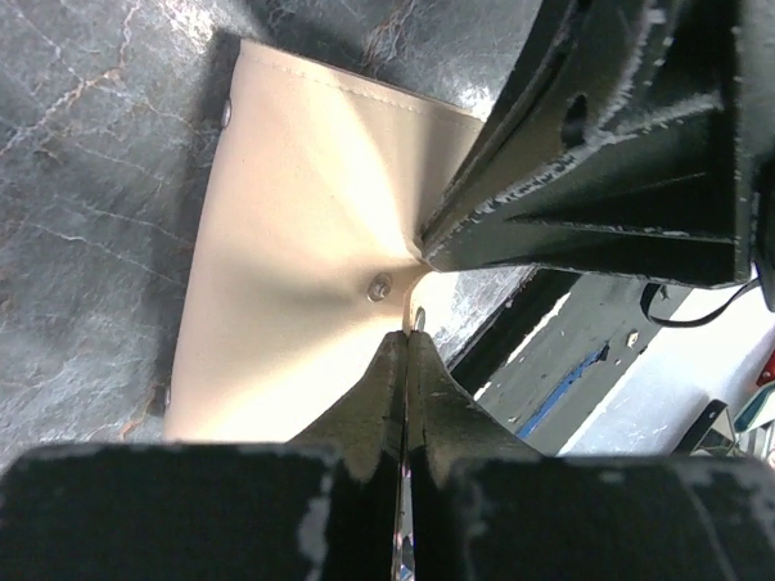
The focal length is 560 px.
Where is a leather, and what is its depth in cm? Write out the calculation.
Pixel: (339, 149)
Opposite edges: (198, 236), (415, 305)
Span in pixels = sqrt((415 - 198)^2 + (305 - 236)^2) = 228 px
Physical span ≈ 5.8 cm
Depth = focal length * physical span / span in pixels = 560 * 5.8 / 228 = 14.2 cm
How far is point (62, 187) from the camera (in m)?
0.112
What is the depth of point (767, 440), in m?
0.670
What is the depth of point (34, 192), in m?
0.109
